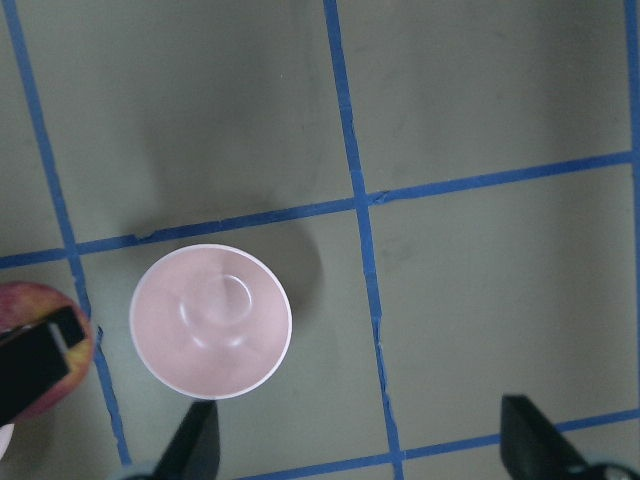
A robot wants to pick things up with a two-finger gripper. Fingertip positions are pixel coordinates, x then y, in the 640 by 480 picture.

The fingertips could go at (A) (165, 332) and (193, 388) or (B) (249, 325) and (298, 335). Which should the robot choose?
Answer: B

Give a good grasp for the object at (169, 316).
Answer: [[196, 226], [208, 270]]

